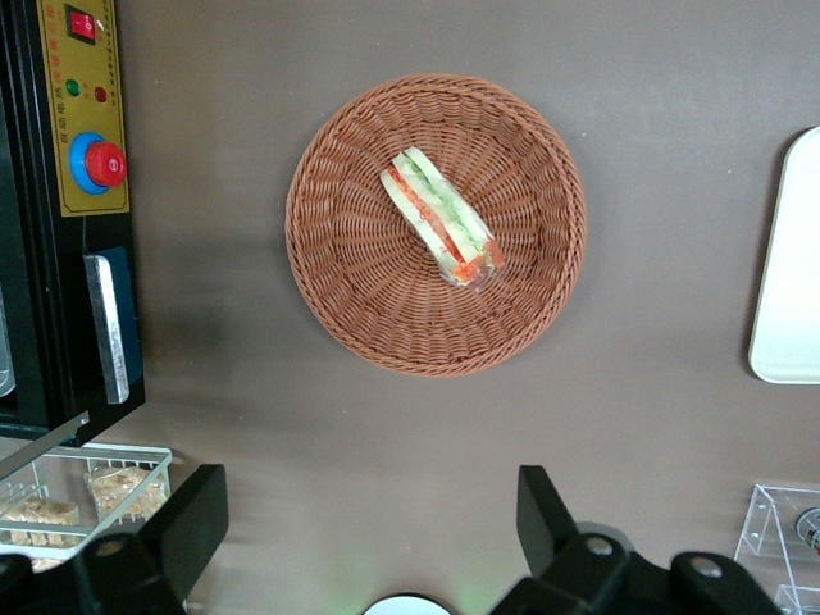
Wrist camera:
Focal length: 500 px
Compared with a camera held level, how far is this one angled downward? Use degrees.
73 degrees

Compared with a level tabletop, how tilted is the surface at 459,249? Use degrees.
34 degrees

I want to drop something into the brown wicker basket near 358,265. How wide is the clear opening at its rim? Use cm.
27 cm

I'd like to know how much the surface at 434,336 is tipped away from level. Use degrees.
43 degrees

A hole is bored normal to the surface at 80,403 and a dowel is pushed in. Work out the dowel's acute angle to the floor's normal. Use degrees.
85 degrees

